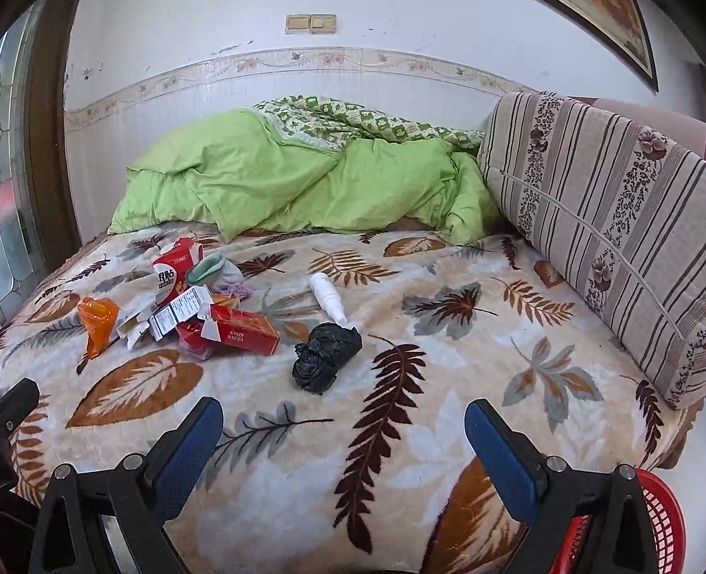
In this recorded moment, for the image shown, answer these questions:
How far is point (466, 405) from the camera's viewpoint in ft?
0.830

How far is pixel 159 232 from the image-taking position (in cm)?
65.0

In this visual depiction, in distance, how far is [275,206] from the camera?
0.660m

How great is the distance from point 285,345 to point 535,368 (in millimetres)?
308

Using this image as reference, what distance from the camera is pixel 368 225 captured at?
702mm

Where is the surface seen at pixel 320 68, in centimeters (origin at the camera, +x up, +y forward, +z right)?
(76.7, 81.0, -10.5)

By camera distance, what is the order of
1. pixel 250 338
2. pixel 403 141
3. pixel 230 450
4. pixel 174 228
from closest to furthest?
1. pixel 230 450
2. pixel 250 338
3. pixel 174 228
4. pixel 403 141

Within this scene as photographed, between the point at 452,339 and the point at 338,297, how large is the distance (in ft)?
0.528

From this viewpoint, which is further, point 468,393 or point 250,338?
point 250,338

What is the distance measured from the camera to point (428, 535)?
0.152m

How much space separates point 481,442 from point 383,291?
35.8 centimetres

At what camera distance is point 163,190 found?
2.060 ft

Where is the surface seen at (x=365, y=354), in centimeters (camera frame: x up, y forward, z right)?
(-7.5, 32.3, 1.4)

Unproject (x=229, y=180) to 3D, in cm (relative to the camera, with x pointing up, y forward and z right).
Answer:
(25.6, 61.7, -28.7)

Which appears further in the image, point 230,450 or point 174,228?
point 174,228

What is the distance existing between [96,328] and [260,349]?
23.3 cm

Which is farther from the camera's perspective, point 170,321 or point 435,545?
point 170,321

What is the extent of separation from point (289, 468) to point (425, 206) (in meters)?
0.700

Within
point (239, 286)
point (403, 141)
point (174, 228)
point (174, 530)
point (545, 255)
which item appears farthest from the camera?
point (403, 141)

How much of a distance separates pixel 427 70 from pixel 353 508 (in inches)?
47.63

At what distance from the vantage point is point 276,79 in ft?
2.653

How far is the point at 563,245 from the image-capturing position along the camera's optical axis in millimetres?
483

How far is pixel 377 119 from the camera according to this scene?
2.590ft
